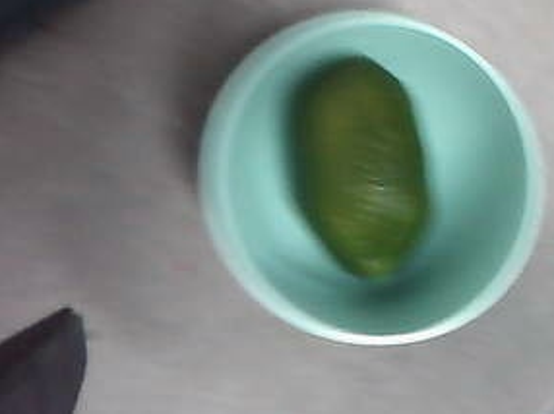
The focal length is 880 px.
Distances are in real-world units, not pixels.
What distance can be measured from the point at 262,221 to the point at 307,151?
3.7 centimetres

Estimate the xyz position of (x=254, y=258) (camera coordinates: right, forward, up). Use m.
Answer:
(-0.008, 0.328, -0.018)

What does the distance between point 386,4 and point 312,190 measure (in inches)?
4.11

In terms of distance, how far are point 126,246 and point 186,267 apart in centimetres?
2.5

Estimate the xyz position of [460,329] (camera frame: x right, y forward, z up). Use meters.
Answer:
(0.076, 0.368, -0.052)

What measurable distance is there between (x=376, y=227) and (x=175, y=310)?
0.302 ft

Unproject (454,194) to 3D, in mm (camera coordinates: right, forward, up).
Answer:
(72, 357, 5)

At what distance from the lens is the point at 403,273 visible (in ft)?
1.151

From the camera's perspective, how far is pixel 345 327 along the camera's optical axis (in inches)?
12.40

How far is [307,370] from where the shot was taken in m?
0.364

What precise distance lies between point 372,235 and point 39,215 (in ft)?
0.438

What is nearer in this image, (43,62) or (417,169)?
(417,169)

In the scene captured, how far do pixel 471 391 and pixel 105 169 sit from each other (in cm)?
17.4

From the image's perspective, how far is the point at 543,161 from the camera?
0.377 metres

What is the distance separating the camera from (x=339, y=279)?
35.1 centimetres

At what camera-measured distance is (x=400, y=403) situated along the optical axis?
0.363m

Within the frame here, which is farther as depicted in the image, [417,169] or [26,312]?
[26,312]

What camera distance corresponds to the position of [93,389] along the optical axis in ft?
1.180

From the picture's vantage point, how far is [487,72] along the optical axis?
0.324m

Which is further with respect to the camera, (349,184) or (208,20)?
(208,20)

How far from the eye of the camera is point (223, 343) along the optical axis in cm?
36.4
